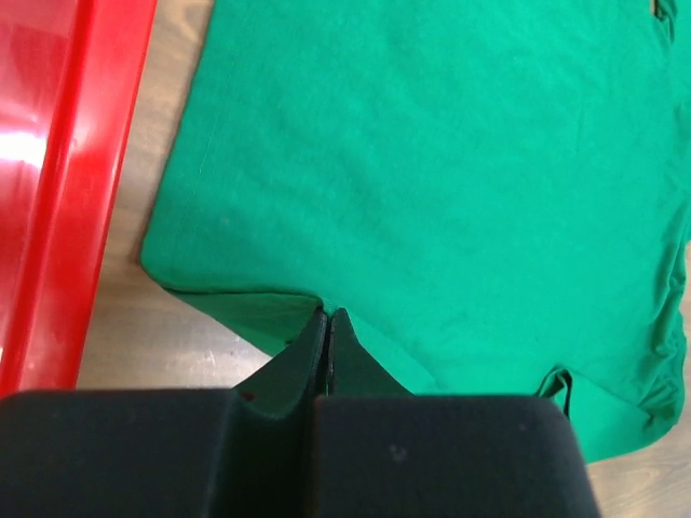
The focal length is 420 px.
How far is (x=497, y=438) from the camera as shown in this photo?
3.1cm

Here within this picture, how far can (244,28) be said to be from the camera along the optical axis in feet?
0.64

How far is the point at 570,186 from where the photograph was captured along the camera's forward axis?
0.36m

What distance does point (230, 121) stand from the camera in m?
0.20

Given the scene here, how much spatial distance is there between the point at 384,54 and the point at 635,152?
31.1cm

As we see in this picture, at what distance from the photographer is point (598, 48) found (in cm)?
35.3

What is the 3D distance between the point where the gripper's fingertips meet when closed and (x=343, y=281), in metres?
0.10

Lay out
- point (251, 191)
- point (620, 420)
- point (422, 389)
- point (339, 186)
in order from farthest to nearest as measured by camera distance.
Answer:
1. point (620, 420)
2. point (422, 389)
3. point (339, 186)
4. point (251, 191)

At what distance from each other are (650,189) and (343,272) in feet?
1.25

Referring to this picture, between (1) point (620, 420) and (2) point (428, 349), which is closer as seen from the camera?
(2) point (428, 349)

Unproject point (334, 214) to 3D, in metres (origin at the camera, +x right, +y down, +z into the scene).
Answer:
(-0.008, -0.028, 0.235)

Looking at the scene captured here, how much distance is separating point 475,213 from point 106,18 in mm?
235

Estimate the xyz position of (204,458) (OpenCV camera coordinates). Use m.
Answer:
(-0.011, 0.015, 0.032)

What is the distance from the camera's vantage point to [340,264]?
0.791ft

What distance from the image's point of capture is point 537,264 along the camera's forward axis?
1.126ft

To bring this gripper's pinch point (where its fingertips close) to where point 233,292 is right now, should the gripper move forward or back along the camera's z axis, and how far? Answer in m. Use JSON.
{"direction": "forward", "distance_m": 0.059}

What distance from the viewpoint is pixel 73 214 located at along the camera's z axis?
16.5cm

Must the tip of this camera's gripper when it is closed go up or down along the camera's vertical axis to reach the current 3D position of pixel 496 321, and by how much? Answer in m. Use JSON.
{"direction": "down", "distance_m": 0.025}

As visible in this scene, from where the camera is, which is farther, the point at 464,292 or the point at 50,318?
the point at 464,292

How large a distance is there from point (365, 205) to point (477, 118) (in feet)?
0.36

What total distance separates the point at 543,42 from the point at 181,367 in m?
0.33

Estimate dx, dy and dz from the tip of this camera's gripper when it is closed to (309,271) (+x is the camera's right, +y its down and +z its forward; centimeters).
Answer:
(-1.5, -1.5, 8.2)

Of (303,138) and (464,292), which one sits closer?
(303,138)

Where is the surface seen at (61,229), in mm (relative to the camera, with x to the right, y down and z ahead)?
(-112, -14, 163)

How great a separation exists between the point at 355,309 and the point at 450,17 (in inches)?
7.51

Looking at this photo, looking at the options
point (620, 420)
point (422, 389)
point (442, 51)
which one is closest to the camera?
point (442, 51)

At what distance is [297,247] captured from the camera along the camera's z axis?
0.738 ft
